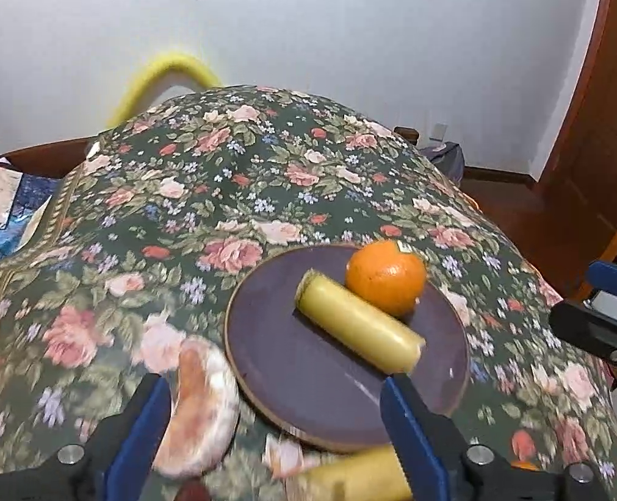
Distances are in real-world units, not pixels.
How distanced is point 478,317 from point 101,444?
344mm

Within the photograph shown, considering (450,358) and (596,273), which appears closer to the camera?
(596,273)

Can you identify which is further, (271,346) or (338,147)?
(338,147)

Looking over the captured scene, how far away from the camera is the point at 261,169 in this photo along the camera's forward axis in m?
0.52

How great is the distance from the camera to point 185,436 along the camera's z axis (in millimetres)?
195

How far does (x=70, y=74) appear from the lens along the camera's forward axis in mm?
1110

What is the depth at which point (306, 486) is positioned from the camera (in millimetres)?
169

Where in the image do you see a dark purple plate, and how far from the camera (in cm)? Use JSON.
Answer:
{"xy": [306, 378], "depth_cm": 25.8}

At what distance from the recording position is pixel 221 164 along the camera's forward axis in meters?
0.48

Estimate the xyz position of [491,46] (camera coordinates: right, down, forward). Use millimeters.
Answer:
(918, -1023, 1503)

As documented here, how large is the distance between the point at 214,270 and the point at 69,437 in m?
0.19

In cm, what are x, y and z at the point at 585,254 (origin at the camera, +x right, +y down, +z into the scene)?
(154.7, -1.7, 167.5)

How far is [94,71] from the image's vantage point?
114.5 cm

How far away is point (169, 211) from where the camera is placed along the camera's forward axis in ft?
1.40

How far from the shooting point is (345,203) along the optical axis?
1.509 feet

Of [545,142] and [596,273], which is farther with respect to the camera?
[545,142]

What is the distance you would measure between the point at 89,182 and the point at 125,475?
21.90 inches

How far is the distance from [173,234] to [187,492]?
0.28 m
